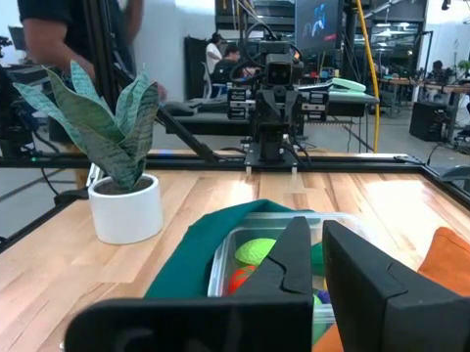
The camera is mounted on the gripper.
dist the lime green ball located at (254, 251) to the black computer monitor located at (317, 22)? 38.8 in.
